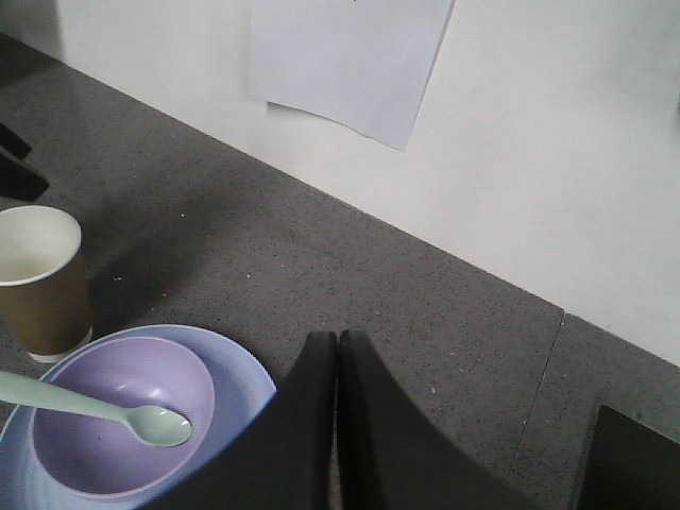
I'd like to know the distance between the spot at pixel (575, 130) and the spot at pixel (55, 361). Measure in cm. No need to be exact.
Around 53 cm.
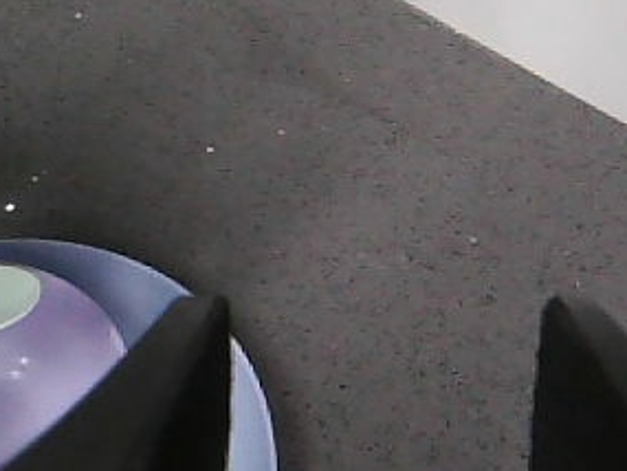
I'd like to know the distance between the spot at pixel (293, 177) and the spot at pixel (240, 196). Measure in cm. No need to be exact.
Around 3 cm.
